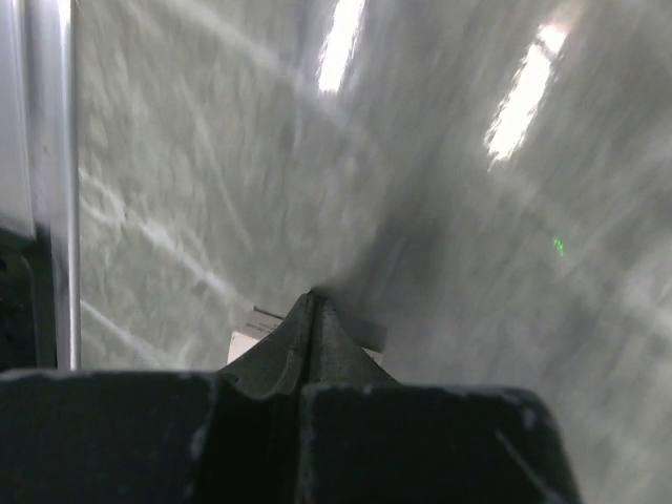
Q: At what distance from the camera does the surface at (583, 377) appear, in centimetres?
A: About 14.0 cm.
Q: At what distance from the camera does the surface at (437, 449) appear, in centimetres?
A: About 3.1 cm.
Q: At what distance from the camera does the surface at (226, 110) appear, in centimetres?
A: About 13.1 cm.
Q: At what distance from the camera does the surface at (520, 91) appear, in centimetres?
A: About 11.0 cm.
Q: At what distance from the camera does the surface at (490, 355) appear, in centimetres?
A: About 14.5 cm.
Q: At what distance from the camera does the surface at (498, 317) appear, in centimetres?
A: About 13.8 cm.
